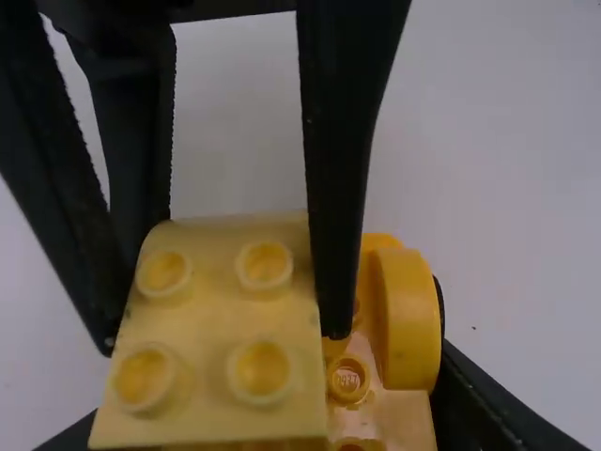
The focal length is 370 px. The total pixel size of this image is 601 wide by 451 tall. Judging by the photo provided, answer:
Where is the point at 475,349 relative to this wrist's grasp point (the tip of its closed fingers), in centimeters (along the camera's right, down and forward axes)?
(4.7, 0.0, 1.0)

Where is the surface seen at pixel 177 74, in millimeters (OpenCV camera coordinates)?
(-64, -76, 179)

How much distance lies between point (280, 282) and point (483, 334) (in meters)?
0.08

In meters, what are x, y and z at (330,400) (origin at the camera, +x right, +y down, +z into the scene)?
(0.004, 0.032, 0.068)

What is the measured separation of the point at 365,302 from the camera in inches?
3.10

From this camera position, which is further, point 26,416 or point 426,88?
point 426,88

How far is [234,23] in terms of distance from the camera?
20.6 centimetres

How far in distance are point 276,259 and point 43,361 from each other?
0.09m

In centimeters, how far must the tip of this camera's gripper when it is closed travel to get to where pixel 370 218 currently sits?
5.6

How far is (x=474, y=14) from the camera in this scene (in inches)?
8.28

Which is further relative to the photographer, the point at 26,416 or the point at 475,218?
the point at 475,218

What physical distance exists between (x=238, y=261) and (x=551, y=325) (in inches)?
3.90

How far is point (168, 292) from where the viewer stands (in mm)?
59

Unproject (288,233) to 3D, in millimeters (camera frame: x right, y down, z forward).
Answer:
(-4, 1, 68)

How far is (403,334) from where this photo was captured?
7.1 cm

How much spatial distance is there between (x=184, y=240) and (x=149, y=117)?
3.2 cm

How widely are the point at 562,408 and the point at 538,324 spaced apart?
0.02 metres

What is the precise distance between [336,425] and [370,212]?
7.9 cm

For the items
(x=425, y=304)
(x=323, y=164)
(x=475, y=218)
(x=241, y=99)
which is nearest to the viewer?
(x=323, y=164)

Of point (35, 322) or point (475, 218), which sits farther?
point (475, 218)

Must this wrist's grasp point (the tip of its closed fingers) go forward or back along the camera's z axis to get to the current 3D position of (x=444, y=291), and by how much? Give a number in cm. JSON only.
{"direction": "forward", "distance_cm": 2.0}

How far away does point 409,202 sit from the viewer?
0.440ft

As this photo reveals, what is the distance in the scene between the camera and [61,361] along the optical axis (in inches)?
4.06

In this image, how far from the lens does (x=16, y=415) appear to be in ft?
0.31

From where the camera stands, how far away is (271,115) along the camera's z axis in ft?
0.53

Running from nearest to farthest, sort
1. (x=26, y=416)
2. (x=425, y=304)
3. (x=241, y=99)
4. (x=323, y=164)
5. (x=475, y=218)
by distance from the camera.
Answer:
(x=323, y=164), (x=425, y=304), (x=26, y=416), (x=475, y=218), (x=241, y=99)

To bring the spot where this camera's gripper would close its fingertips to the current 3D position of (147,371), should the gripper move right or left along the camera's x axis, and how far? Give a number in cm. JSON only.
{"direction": "left", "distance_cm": 2.4}
